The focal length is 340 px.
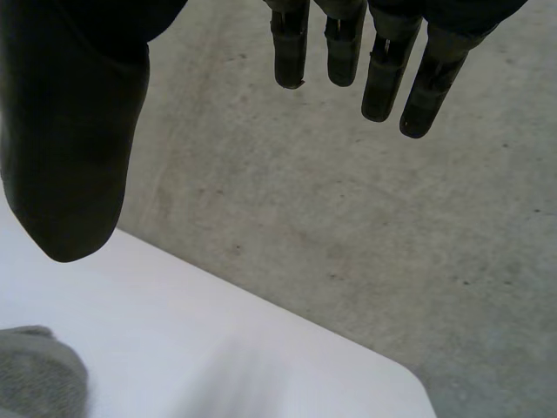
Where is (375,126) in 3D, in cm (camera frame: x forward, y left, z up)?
(63.0, -18.4, 14.6)

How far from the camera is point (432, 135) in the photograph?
0.617 metres

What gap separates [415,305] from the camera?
26.51 inches

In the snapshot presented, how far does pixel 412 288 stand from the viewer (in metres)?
0.668

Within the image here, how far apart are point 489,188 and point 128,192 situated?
70.6cm

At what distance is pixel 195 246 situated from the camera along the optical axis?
2.356 ft

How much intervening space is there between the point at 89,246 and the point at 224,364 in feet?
1.004

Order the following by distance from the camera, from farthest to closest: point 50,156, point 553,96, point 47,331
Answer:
point 553,96, point 47,331, point 50,156

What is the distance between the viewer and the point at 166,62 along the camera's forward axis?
663mm

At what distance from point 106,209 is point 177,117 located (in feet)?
1.541

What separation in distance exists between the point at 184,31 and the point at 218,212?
0.352 meters

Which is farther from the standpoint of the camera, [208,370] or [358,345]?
[358,345]

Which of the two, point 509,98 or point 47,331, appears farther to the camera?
point 509,98

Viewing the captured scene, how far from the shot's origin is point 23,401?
27.0 centimetres

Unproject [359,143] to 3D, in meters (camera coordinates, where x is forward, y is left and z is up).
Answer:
(0.637, -0.157, 0.117)

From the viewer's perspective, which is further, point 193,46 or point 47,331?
point 193,46

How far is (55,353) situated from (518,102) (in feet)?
2.466

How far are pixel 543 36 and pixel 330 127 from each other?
0.379m

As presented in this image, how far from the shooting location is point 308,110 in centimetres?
64.0

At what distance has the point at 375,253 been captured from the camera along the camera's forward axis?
2.190 ft

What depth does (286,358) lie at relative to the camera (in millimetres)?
553

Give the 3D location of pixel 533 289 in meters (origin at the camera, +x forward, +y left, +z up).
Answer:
(0.637, -0.485, -0.157)

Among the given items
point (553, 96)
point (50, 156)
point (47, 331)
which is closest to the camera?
point (50, 156)
